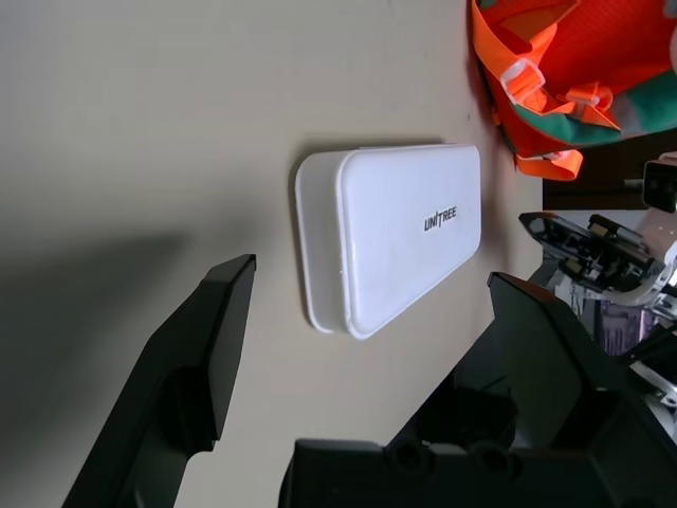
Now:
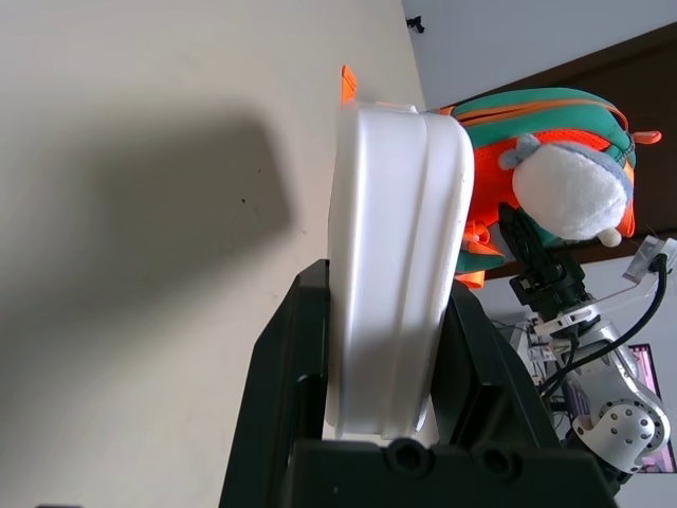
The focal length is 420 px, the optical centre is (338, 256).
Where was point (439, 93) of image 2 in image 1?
out of view
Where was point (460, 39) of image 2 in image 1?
out of view
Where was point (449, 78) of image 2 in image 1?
out of view
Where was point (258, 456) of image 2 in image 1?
on the gripper
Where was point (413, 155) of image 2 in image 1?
moved
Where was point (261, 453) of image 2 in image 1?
on the gripper
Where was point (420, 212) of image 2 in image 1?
moved
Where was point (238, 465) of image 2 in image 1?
on the gripper
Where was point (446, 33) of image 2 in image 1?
out of view
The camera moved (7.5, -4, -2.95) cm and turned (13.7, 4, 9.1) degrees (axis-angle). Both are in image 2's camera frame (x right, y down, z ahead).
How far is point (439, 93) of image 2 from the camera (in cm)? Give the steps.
In image 1: out of view, so can't triangulate
Estimated depth ≈ 222.6 cm
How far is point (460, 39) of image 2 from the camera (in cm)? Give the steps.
In image 1: out of view, so can't triangulate
Estimated depth ≈ 211.9 cm
